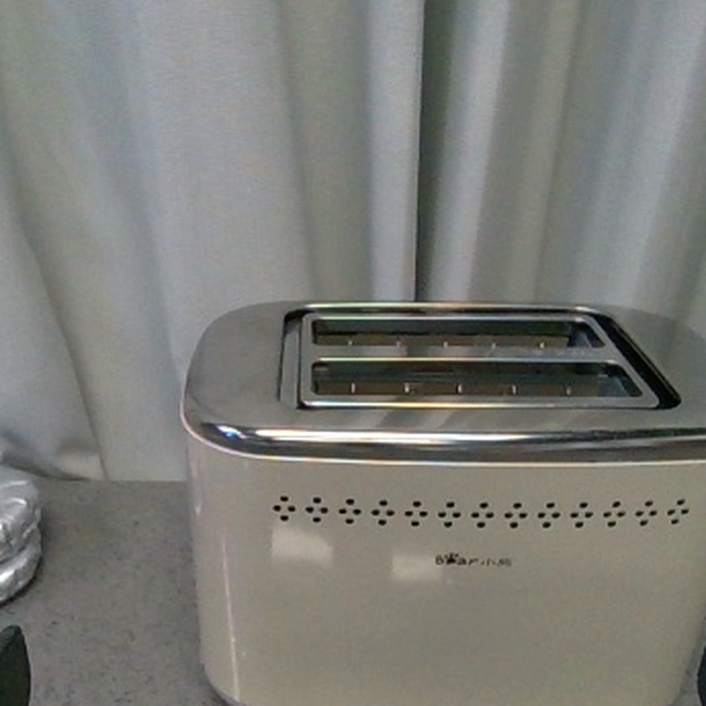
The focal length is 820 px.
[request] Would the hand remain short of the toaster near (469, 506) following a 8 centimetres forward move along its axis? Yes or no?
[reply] Yes
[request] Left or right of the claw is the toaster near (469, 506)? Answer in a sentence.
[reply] To center on the toaster near (469, 506), the arm must translate right.
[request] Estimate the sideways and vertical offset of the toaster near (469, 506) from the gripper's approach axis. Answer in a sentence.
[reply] To center the toaster near (469, 506) on the tool axis, the gripper moves 6.7 centimetres right and 10.9 centimetres down.
